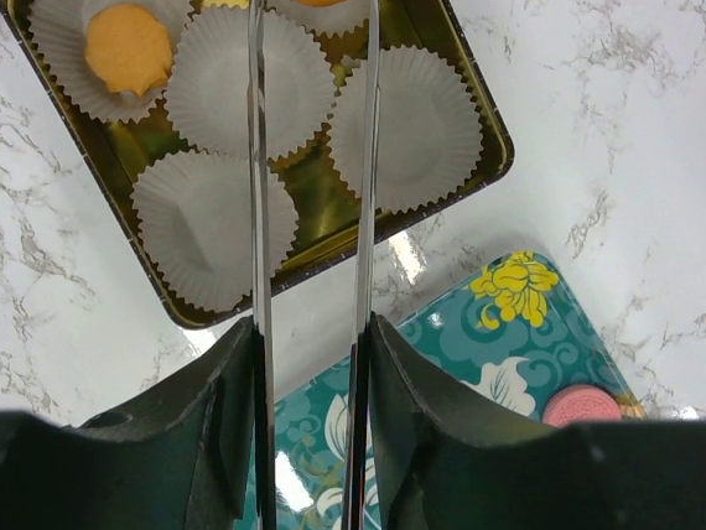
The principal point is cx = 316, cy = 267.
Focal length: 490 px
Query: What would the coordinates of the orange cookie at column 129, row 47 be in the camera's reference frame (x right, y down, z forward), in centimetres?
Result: (-8.9, -10.4, 22.8)
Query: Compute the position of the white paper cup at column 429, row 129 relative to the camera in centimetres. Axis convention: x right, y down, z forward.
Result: (5.8, -7.1, 25.2)
